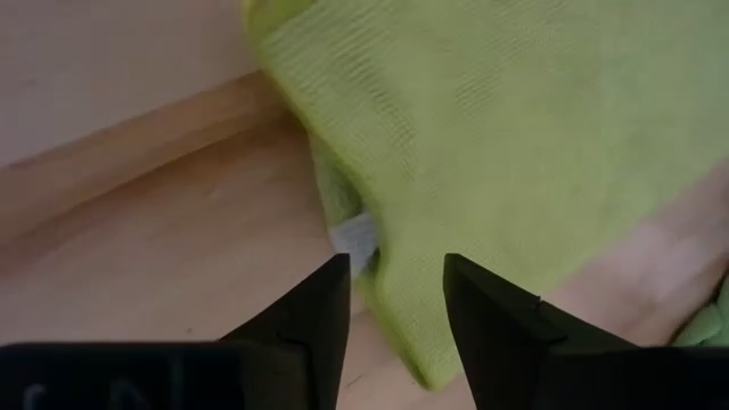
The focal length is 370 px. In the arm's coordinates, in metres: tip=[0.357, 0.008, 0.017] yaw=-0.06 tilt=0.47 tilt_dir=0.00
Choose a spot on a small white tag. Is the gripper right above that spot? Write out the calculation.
Small white tag: pixel (353, 235)
Spot straight below the gripper: (371, 248)
Error right in the picture ≈ -0.006 m
Error up in the picture ≈ 0.006 m
Picture right, in the arm's axes = (cos(yaw), sin(yaw)) = (cos(-0.06), sin(-0.06)) = (0.998, -0.060)
Picture up, in the arm's axes = (-sin(yaw), cos(yaw)) = (0.060, 0.998)
Move = error right * picture right + error up * picture up = -0.006 * (0.998, -0.060) + 0.006 * (0.060, 0.998) = (-0.006, 0.006) m
Target = tip + move = (0.357, 0.008) + (-0.006, 0.006) = (0.351, 0.014) m
Length of the move = sqrt((-0.006)^2 + 0.006^2) = 0.008 m
Lined up (within 0.02 m)? 0.008 < 0.02, so yes
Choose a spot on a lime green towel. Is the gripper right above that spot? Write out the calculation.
Lime green towel: pixel (515, 119)
Spot straight below the gripper: (371, 248)
Error right in the picture ≈ 0.066 m
Error up in the picture ≈ 0.040 m
Picture right, in the arm's axes = (cos(yaw), sin(yaw)) = (cos(-0.06), sin(-0.06)) = (0.998, -0.060)
Picture up, in the arm's axes = (-sin(yaw), cos(yaw)) = (0.060, 0.998)
Move = error right * picture right + error up * picture up = 0.066 * (0.998, -0.060) + 0.040 * (0.060, 0.998) = (0.068, 0.036) m
Target = tip + move = (0.357, 0.008) + (0.068, 0.036) = (0.425, 0.044) m
Length of the move = sqrt(0.068^2 + 0.036^2) = 0.077 m
Lined up (within 0.02 m)? 0.077 >= 0.02, so no
